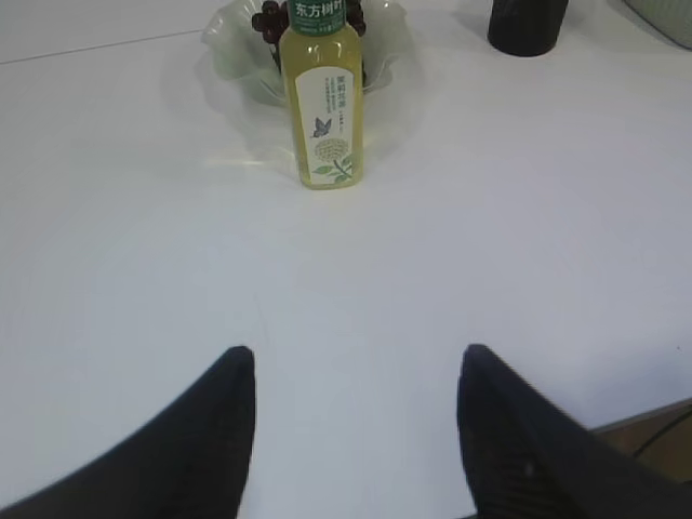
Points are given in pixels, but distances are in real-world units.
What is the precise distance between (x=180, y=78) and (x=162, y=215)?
0.694 feet

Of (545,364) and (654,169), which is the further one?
(654,169)

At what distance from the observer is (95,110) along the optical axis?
0.578m

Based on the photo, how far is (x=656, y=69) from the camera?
589 mm

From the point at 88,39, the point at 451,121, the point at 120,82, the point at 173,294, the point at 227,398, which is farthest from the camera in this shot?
the point at 88,39

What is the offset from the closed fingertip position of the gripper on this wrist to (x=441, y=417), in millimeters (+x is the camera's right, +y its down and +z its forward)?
(61, 85, 236)

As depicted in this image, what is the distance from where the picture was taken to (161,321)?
41.0 centimetres

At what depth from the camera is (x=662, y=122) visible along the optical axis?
534mm

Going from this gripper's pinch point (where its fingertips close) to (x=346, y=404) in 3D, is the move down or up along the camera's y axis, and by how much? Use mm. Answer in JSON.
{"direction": "down", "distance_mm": 79}

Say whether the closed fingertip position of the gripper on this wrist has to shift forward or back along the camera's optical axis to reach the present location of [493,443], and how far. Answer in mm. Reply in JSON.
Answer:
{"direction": "back", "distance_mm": 26}

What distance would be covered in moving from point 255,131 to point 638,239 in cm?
36.8

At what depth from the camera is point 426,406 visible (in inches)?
14.24

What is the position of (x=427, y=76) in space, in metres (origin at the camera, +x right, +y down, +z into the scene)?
(0.091, -0.186, 0.599)

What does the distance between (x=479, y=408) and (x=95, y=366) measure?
358 millimetres

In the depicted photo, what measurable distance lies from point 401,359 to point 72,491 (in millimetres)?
329

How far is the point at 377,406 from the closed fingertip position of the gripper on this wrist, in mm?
256

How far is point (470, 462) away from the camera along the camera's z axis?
10.8cm

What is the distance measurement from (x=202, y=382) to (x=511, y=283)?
0.358 m

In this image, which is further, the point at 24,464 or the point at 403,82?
the point at 403,82

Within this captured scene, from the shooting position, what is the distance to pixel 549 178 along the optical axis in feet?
1.611

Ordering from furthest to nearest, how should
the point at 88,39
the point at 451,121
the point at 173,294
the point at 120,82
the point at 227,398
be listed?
1. the point at 88,39
2. the point at 120,82
3. the point at 451,121
4. the point at 173,294
5. the point at 227,398

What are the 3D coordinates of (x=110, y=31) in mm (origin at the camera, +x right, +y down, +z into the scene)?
(-297, -265, 677)

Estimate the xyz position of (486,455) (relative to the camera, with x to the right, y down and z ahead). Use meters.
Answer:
(0.026, 0.039, 0.099)

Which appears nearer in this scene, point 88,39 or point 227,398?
point 227,398

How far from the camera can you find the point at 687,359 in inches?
14.81

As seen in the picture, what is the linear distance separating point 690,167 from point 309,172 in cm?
35.0

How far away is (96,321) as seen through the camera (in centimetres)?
41.2
